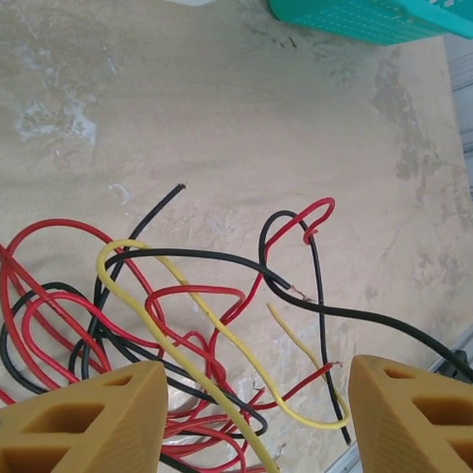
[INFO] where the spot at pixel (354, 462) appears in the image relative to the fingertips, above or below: below
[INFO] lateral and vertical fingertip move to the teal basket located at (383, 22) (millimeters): right by 113 / up by 92
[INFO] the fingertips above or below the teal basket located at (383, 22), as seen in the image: below
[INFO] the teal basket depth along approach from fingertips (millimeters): 312
